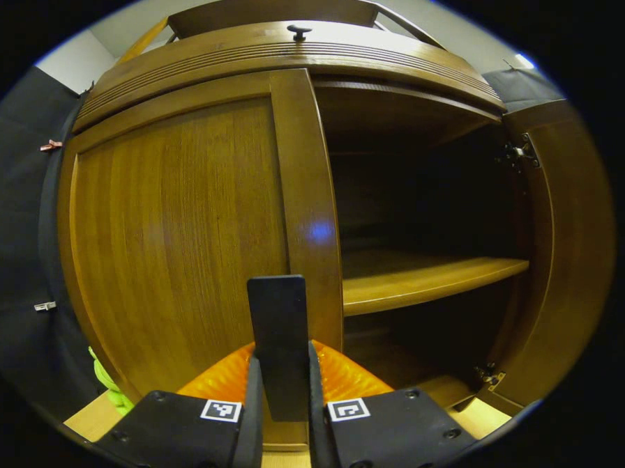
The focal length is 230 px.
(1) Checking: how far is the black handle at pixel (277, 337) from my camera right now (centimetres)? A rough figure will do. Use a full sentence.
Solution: Relative to the camera, the black handle at pixel (277, 337) sits at a depth of 11 cm.
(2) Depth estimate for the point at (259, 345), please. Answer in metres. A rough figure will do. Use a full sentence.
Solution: Looking through the camera, the point at (259, 345) is about 0.11 m away.
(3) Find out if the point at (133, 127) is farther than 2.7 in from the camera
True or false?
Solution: True
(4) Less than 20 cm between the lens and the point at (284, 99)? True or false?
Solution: True
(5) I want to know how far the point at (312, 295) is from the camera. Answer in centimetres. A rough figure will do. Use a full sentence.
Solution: From the lens, the point at (312, 295) is about 15 cm away.
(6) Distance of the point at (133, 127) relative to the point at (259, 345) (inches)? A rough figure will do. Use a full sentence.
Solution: The real-world distance between the point at (259, 345) and the point at (133, 127) is approximately 9 in.
